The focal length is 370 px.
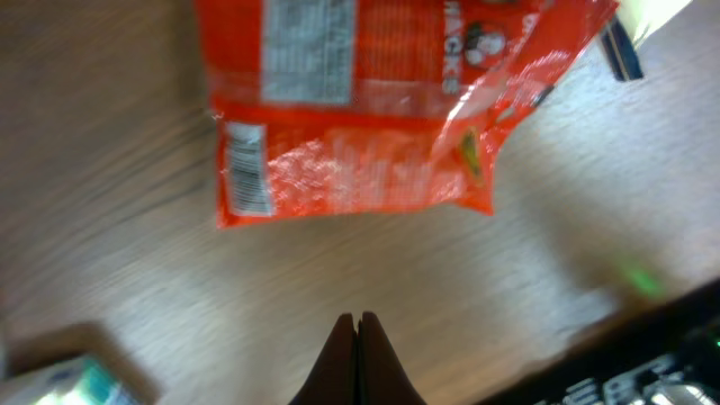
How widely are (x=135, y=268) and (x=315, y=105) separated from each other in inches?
5.49

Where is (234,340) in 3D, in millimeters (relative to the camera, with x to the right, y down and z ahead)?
(-82, 89, 235)

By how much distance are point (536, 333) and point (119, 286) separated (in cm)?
30.4

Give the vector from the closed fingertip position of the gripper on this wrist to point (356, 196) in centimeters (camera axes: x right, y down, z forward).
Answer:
(-0.1, -3.7, 5.7)

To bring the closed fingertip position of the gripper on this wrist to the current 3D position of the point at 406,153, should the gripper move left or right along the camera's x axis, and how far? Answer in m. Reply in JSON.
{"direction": "right", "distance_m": 0.019}

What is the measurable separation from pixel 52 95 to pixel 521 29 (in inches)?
7.22

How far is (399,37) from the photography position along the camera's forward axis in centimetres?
12.5

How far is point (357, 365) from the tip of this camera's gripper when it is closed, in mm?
25

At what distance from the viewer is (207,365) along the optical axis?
242 mm

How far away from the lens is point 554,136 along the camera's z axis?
0.206m

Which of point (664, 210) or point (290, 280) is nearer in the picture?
point (290, 280)

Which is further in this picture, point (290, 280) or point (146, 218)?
point (290, 280)

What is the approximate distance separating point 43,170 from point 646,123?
315 mm

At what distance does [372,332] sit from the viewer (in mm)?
80

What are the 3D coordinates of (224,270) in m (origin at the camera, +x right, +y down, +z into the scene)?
(-0.077, 0.038, 0.206)

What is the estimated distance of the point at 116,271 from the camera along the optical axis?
192 mm

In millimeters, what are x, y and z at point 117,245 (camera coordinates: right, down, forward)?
(-124, 22, 184)

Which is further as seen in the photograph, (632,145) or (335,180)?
(632,145)

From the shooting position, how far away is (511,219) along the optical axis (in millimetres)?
231

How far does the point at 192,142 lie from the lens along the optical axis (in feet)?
0.544

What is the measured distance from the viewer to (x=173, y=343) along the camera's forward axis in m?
0.226

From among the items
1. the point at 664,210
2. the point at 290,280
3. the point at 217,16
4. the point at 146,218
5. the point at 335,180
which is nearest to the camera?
the point at 217,16

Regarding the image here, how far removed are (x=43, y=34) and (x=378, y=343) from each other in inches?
6.46

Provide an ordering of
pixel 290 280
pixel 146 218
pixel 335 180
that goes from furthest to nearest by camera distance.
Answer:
pixel 290 280 > pixel 146 218 > pixel 335 180

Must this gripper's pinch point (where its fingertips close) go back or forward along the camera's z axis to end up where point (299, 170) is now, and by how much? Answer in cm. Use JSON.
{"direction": "forward", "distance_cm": 4.8}

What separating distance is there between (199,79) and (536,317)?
0.290 m

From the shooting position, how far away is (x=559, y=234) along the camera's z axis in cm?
24.8
